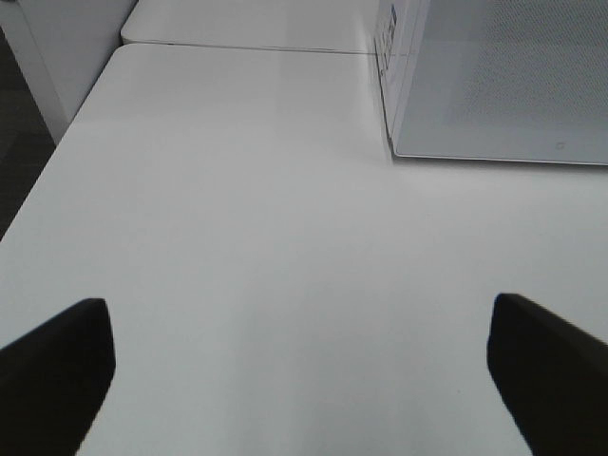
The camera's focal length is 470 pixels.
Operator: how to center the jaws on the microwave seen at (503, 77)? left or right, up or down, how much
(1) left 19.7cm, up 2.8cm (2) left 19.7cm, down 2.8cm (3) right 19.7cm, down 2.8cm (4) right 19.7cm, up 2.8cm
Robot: 4
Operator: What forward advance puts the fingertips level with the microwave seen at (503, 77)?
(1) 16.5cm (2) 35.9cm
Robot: 2
